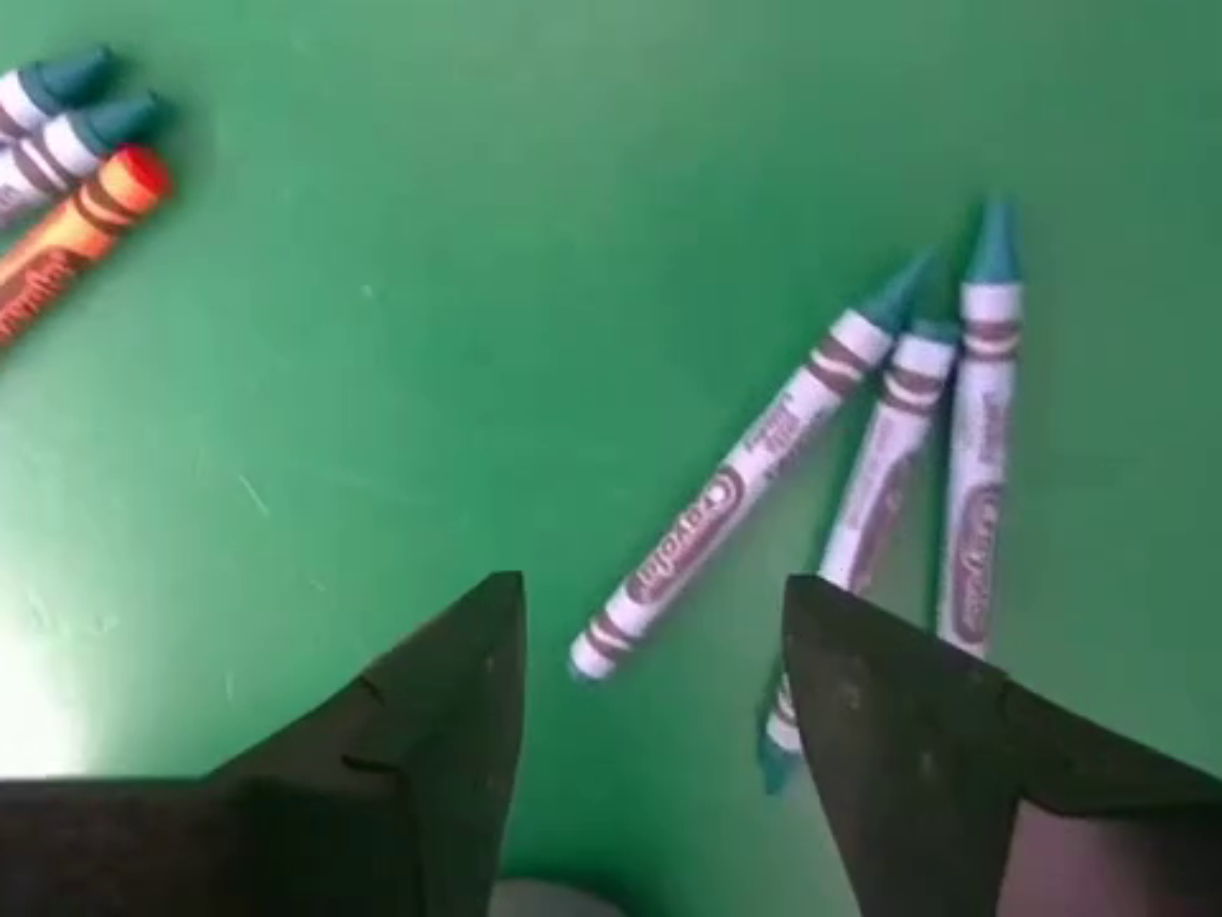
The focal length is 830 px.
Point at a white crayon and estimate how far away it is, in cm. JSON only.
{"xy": [856, 345], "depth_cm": 12.5}
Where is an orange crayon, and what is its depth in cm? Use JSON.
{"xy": [70, 240], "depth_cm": 12.9}
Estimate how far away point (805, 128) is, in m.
0.121
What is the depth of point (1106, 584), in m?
0.141
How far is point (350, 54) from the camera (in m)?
0.124
